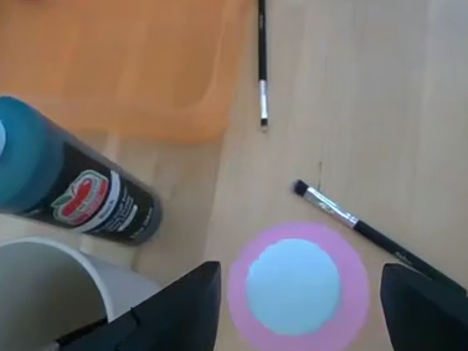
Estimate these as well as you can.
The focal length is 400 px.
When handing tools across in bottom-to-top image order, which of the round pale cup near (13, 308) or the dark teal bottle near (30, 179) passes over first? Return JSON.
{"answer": "the round pale cup"}
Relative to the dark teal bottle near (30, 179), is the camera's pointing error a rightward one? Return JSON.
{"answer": "yes"}
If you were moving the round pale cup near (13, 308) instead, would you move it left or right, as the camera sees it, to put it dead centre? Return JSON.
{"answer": "right"}
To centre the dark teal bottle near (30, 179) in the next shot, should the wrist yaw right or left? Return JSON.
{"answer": "left"}
